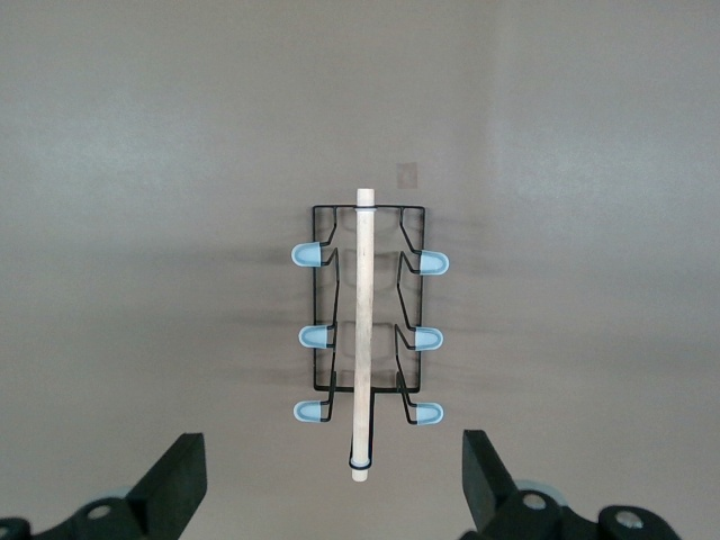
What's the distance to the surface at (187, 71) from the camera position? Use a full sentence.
The surface at (187, 71) has a depth from the camera of 0.499 m.
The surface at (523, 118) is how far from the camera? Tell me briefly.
The surface at (523, 118) sits 0.495 m from the camera.
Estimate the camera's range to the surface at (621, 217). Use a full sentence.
The surface at (621, 217) appears at a camera distance of 0.507 m.
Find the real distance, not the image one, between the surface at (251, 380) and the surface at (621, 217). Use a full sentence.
The surface at (251, 380) and the surface at (621, 217) sit about 0.490 m from each other.
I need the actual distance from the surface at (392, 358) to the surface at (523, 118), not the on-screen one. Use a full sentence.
The vector from the surface at (392, 358) to the surface at (523, 118) has a length of 0.321 m.
